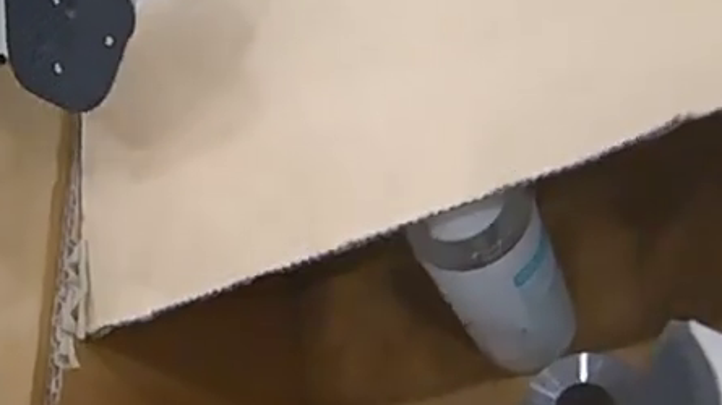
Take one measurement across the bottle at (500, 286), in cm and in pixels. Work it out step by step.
Physical span ≈ 3.6 cm
Edges: (452, 306), (559, 264)
Span in the image = √((559 − 452)² + (306 − 264)²) = 115 px
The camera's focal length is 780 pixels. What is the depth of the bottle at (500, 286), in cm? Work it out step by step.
Distance from the camera = focal length × physical span / span in the image = 780 × 3.6 / 115 = 24.4 cm
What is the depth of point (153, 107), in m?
0.230
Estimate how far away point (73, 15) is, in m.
0.194
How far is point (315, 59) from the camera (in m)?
0.204
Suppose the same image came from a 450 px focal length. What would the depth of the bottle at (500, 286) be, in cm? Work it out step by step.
Distance from the camera = focal length × physical span / span in the image = 450 × 3.6 / 115 = 14.1 cm
